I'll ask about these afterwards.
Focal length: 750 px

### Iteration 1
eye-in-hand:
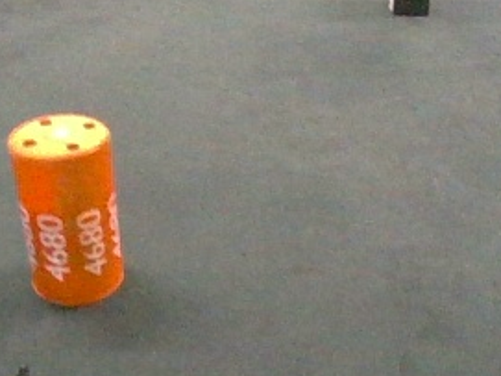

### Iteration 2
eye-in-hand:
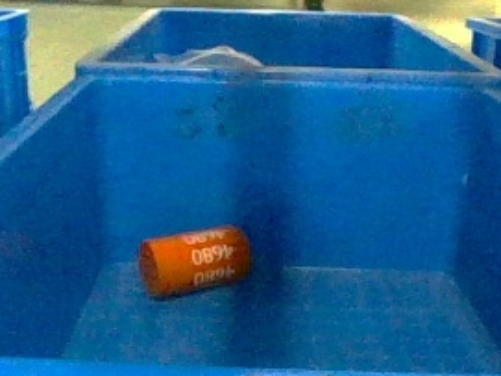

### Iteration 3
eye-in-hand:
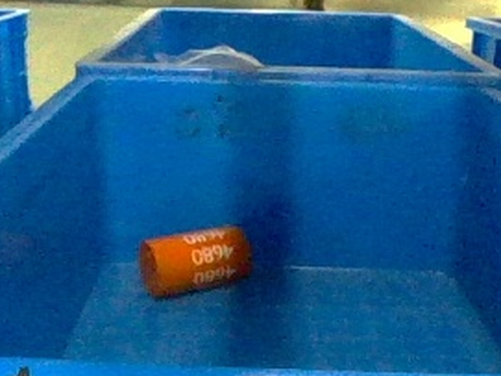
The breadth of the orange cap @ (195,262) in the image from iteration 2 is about 4.6 cm.
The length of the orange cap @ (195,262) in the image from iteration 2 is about 8.5 cm.
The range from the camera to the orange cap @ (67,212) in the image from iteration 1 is 33.0 cm.
